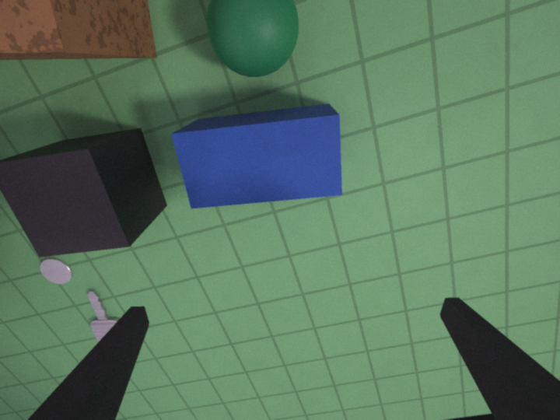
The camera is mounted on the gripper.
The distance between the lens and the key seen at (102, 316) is 9.2 in.
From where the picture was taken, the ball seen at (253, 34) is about 4.6 in away.
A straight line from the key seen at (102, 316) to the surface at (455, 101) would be 10.9 in long.
